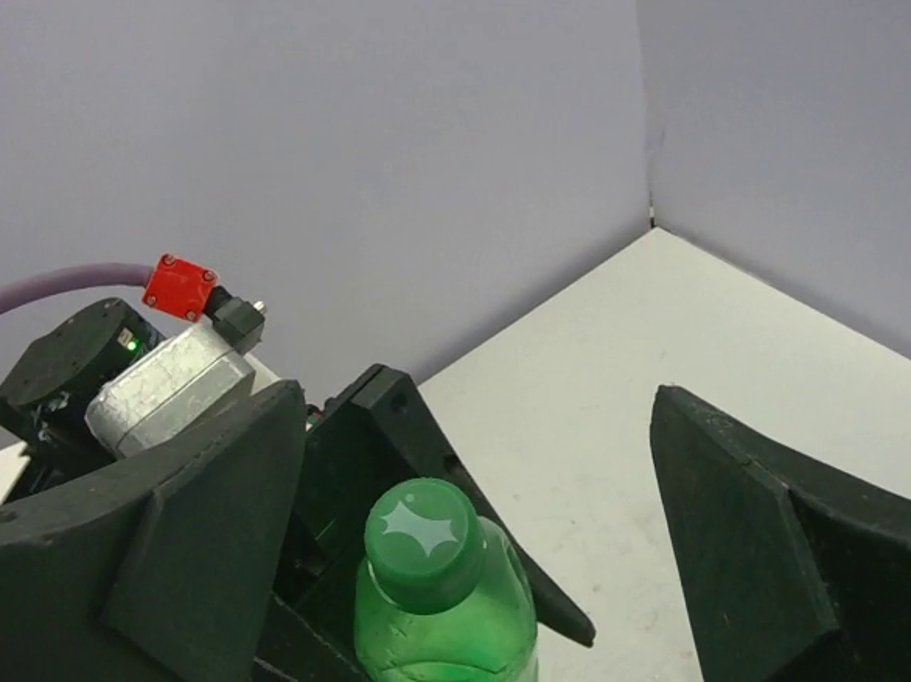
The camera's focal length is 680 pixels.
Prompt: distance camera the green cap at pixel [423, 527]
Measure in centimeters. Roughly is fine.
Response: 18 centimeters

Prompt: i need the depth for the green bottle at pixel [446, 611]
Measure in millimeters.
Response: 183 millimeters

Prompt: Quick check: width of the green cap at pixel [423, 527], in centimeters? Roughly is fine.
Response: 3 centimeters

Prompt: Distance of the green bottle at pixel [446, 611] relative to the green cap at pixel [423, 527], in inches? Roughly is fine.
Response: 1 inch

